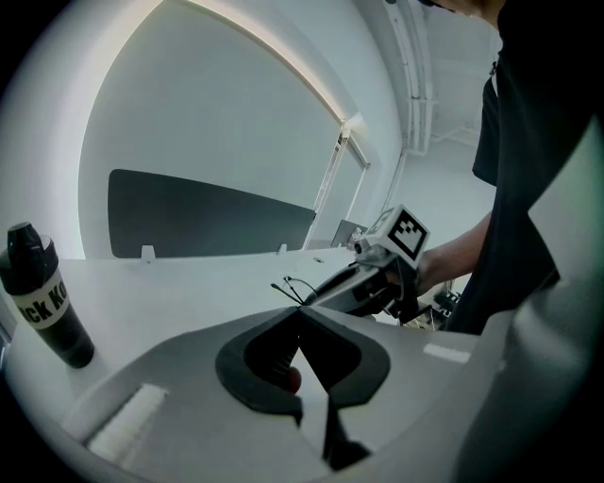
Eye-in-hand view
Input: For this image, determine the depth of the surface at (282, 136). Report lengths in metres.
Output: It's 0.644 m away.
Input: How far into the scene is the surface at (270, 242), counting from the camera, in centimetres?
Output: Its depth is about 63.0 cm.
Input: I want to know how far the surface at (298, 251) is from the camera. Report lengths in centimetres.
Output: Approximately 82.4 cm.
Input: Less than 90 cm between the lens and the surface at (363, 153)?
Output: Nope.
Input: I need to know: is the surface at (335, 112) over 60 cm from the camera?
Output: Yep.
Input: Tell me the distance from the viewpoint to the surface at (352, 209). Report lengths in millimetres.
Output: Maybe 1771 mm.
